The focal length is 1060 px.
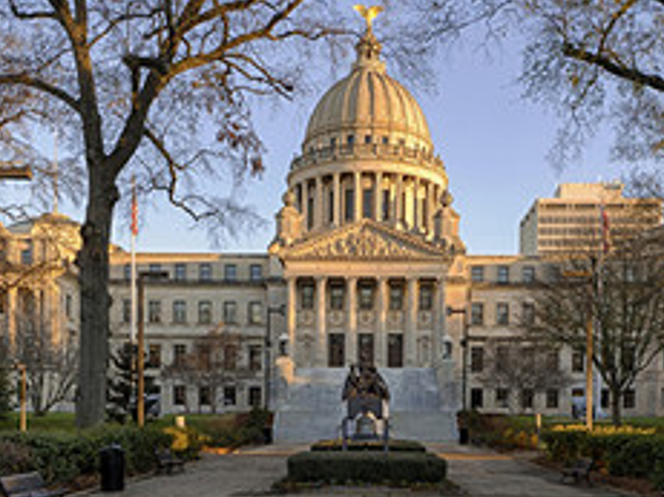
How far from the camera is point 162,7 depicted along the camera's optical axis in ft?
67.1

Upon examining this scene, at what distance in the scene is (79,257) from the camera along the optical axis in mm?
21438

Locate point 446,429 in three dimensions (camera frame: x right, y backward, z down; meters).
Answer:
(5.38, -49.17, 8.43)

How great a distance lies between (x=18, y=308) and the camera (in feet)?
238

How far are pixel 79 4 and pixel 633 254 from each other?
85.9ft

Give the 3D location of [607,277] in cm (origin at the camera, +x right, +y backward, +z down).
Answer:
(1124, -4271, 117)

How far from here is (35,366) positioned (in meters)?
56.7

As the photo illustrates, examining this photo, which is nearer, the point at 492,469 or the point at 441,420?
the point at 492,469

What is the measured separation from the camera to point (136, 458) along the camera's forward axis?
22.4 m

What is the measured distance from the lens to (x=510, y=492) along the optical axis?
777 inches

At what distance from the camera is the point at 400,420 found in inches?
1982

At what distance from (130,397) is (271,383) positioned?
18.2m

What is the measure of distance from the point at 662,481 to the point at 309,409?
4098cm

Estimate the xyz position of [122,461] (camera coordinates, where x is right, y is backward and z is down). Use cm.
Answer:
(-374, -1908, 380)

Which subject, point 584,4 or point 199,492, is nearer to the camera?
point 584,4

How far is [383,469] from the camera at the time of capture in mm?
19208

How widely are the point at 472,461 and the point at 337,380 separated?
120 ft

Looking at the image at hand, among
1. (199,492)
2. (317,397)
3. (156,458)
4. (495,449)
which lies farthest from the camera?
(317,397)

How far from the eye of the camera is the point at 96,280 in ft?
69.1

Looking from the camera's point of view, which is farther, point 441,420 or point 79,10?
point 441,420

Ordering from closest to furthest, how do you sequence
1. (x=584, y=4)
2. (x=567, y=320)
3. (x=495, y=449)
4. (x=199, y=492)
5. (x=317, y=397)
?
(x=584, y=4) < (x=199, y=492) < (x=495, y=449) < (x=567, y=320) < (x=317, y=397)

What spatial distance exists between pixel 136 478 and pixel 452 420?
31.1 metres

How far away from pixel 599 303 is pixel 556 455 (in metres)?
13.9
